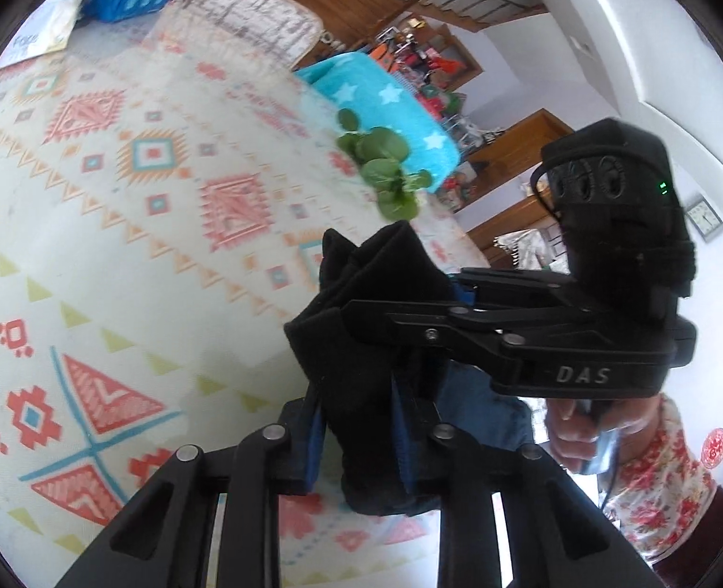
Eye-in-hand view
Point to the table.
Answer: (124, 218)
Point to the turquoise star towel, then give the depth in millimetres.
Answer: (388, 105), 610mm
